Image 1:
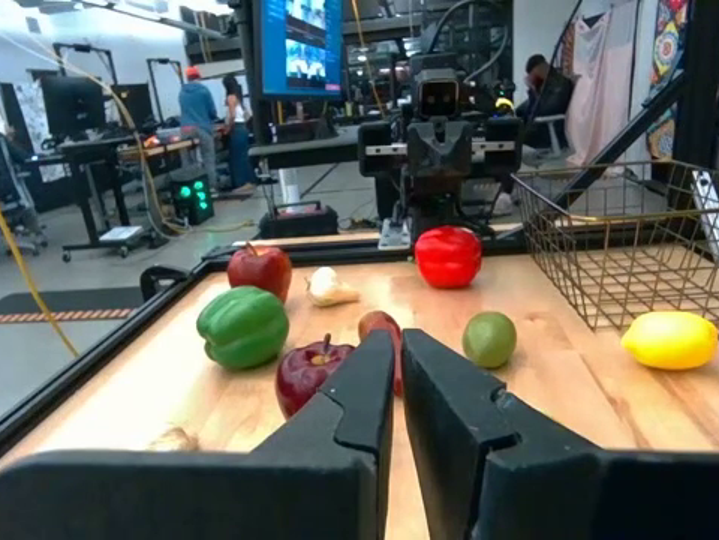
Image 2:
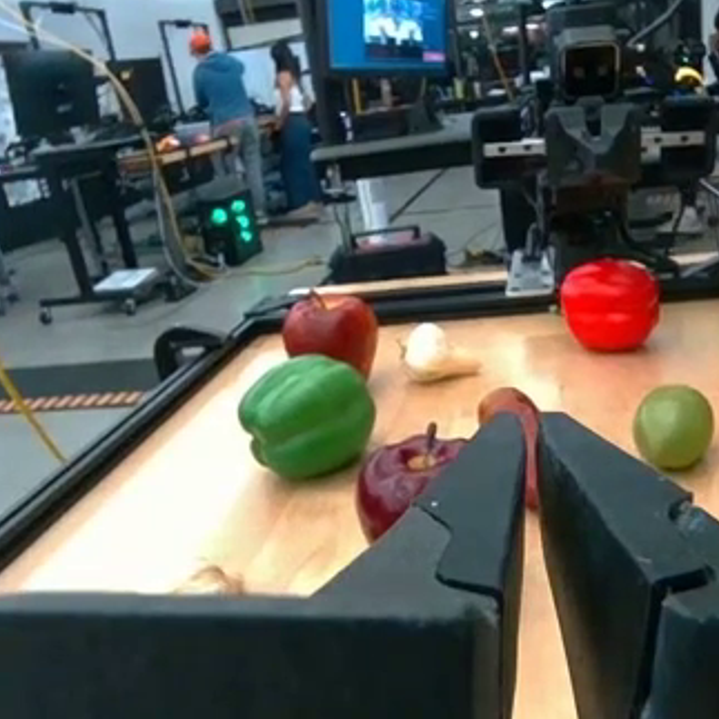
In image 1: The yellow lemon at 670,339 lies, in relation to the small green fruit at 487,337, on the right side of it in the image.
